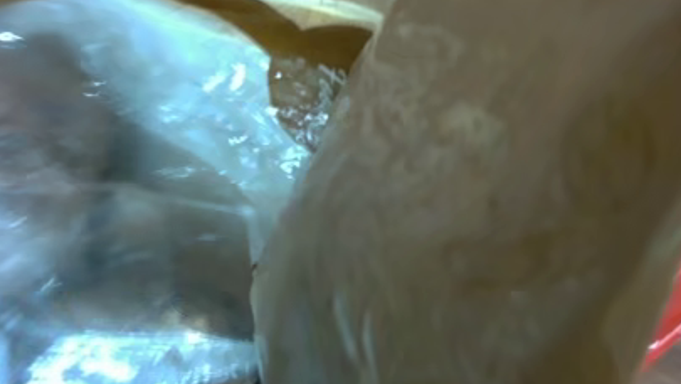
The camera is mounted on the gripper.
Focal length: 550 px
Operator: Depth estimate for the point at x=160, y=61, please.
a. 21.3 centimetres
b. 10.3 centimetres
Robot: b
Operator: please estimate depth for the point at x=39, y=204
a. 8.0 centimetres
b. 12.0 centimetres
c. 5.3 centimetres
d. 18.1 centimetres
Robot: b
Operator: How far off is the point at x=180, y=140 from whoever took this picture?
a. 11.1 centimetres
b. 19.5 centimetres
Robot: a
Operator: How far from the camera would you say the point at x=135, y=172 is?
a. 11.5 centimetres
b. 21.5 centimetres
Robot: a
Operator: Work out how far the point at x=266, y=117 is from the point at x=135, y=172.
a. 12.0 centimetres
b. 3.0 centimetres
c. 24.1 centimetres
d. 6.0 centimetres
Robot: b
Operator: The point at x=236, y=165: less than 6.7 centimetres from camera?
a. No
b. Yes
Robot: a
